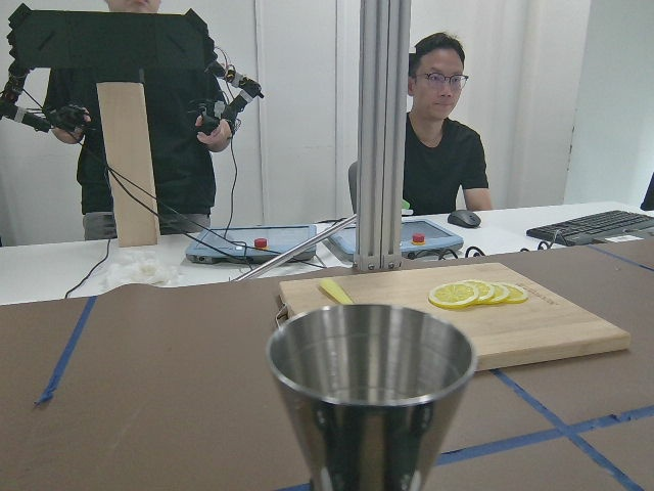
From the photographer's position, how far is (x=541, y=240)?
4.073ft

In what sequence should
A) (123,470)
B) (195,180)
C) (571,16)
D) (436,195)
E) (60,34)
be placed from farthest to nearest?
(571,16)
(436,195)
(195,180)
(60,34)
(123,470)

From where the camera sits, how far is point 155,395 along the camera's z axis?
1.371 ft

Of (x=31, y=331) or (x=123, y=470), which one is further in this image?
(x=31, y=331)

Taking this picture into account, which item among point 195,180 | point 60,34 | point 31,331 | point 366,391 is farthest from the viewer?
point 195,180

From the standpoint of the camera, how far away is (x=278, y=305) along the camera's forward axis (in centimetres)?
60.0

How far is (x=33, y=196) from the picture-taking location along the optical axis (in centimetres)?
223.6

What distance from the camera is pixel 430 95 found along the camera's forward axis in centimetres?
154.0

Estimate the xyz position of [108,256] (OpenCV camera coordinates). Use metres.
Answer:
(-0.523, 0.019, 1.136)

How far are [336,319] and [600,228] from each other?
1.353 m

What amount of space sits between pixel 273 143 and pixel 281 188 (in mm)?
246

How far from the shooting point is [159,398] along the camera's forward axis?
0.413m

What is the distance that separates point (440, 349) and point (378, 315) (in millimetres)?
19

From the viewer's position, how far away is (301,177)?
103.41 inches

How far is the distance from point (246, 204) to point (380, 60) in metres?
2.027

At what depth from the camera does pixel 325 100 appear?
2545 millimetres

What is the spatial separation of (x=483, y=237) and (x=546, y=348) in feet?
2.720

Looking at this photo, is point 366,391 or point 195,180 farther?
point 195,180

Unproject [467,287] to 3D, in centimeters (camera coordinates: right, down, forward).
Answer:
(17.0, 4.8, 57.8)

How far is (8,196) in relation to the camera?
2.204 metres

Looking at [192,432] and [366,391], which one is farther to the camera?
[192,432]

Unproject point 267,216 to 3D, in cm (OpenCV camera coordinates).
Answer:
(-33.4, -17.6, 263.1)

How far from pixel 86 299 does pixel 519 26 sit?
2.561m
